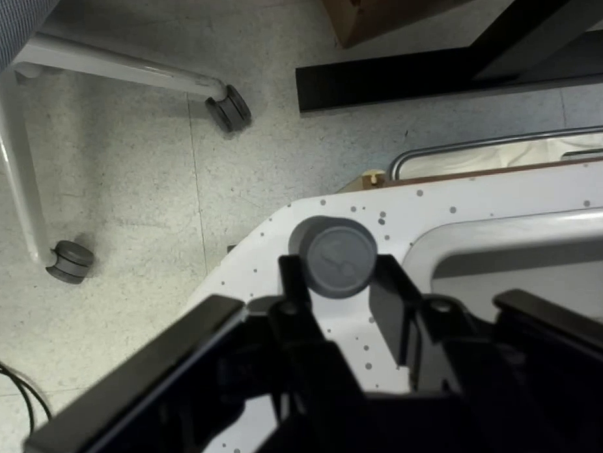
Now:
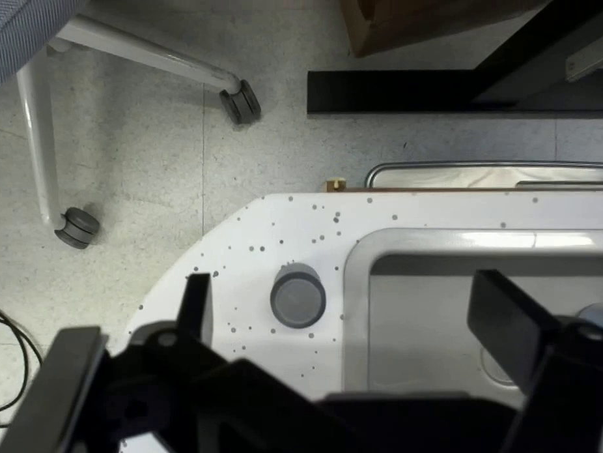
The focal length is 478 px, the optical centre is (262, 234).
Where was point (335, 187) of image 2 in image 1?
[373, 182]
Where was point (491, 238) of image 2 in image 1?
[577, 221]
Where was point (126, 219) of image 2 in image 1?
[120, 246]
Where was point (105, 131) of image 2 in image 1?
[88, 156]
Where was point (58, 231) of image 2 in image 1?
[49, 268]
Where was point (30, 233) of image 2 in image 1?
[20, 274]
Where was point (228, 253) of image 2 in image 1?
[255, 276]
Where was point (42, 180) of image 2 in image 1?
[26, 216]
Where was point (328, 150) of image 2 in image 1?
[326, 148]
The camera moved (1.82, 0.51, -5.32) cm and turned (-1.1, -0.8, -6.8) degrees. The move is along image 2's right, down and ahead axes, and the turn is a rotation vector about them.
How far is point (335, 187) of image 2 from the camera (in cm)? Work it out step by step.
Match in image 1: (373, 182)
Lens distortion: small
Corrected for the turn = (373, 182) rotated by (1.1, 0.8, 6.8) degrees = (386, 187)
Shift in x = 386 - 335 = 51 px
Pixels from centre = 386 - 262 = 124 px
Depth = (focal length * move right - pixels from centre * move ahead) / shift = (478 * 1.82 - 124 * (-5.32)) / 51 = (869.96 - (-659.68)) / 51 = 1529.64 / 51 = 30.0 cm
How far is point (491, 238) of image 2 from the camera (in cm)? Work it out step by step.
Match in image 1: (577, 221)
Lens distortion: small
Corrected for the turn = (577, 221) rotated by (1.1, 0.8, 6.8) degrees = (586, 250)
Shift in x = 586 - 491 = 95 px
Pixels from centre = 586 - 262 = 324 px
Depth = (focal length * move right - pixels from centre * move ahead) / shift = (478 * 1.82 - 324 * (-5.32)) / 95 = (869.96 - (-1723.68)) / 95 = 2593.64 / 95 = 27.3 cm
